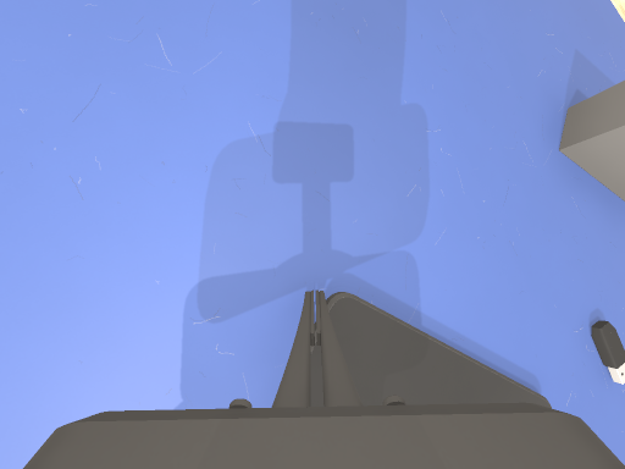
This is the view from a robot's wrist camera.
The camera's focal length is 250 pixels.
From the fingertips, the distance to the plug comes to 21 cm.
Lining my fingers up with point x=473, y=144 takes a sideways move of 11 cm right.
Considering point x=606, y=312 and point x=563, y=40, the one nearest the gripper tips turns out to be point x=606, y=312.
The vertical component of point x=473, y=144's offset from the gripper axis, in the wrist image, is 6 cm up.
